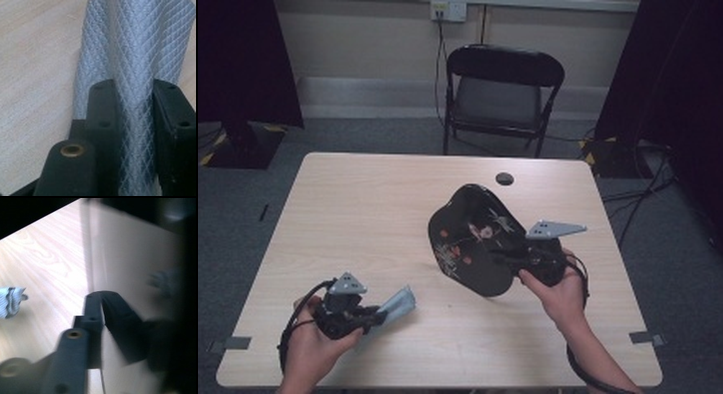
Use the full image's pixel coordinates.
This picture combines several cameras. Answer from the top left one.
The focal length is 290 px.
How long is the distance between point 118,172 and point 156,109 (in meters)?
0.022

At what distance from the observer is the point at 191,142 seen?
72mm

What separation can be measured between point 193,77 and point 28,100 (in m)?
0.097

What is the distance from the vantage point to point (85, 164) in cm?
6.6

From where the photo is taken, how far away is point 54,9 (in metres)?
0.172

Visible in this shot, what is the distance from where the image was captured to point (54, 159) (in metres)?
0.067

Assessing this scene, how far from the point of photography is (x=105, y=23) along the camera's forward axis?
11.2 cm

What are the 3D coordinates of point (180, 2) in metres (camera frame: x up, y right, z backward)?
(0.039, 0.033, -0.115)

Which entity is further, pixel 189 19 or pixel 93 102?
pixel 189 19

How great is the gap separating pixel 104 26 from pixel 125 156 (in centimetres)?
5.2

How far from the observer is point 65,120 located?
0.151 metres

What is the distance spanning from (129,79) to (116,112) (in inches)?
0.59

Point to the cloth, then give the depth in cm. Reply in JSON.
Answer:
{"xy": [136, 31], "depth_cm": 9.3}

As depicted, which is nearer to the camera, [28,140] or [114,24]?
[114,24]

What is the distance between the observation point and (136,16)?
9.4 centimetres

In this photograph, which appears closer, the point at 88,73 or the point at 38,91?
the point at 88,73

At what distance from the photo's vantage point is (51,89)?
15.6 centimetres

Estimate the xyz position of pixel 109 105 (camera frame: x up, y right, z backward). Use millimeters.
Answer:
(-2, 3, -85)
